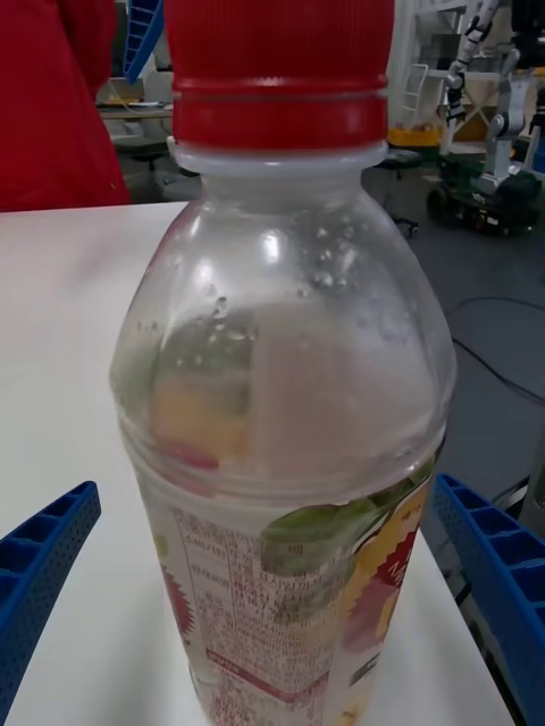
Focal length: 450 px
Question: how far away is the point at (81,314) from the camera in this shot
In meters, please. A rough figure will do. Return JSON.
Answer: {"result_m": 0.41}

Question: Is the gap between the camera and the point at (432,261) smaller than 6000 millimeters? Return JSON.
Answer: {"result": true}

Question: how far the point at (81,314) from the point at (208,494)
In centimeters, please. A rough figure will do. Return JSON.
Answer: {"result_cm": 39}

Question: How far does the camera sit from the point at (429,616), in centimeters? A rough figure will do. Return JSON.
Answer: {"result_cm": 19}

